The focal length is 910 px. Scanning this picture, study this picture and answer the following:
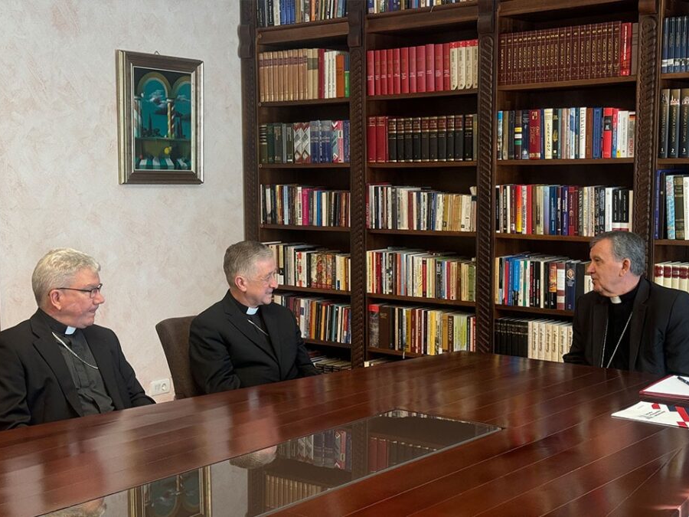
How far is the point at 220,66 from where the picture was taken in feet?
18.1

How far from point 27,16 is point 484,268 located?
8.67 feet

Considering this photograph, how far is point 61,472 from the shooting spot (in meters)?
2.10

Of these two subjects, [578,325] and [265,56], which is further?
[265,56]

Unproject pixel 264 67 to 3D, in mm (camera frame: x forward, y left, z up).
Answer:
(5590, 493, 1180)

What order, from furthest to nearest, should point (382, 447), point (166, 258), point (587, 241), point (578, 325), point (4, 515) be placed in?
point (166, 258)
point (587, 241)
point (578, 325)
point (382, 447)
point (4, 515)

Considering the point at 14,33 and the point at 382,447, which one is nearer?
the point at 382,447

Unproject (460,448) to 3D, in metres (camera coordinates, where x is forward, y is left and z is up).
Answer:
(2.32, -0.30, -0.49)

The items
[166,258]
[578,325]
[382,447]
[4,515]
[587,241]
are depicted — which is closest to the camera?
[4,515]

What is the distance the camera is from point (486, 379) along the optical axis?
10.3 feet

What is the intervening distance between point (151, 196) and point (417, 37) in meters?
1.80

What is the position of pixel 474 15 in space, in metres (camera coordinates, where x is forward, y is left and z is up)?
(4.67, -0.67, 1.25)

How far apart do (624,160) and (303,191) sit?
1992mm

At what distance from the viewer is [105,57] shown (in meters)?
4.87

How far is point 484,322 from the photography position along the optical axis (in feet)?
15.7

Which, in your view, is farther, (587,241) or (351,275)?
(351,275)

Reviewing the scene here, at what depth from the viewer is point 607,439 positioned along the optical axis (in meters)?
2.40

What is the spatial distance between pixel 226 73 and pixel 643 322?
311cm

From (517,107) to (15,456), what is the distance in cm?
333

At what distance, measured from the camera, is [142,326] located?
5161 millimetres

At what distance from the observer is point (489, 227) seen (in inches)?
186

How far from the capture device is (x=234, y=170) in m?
5.67

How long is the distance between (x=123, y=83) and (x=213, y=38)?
768 millimetres
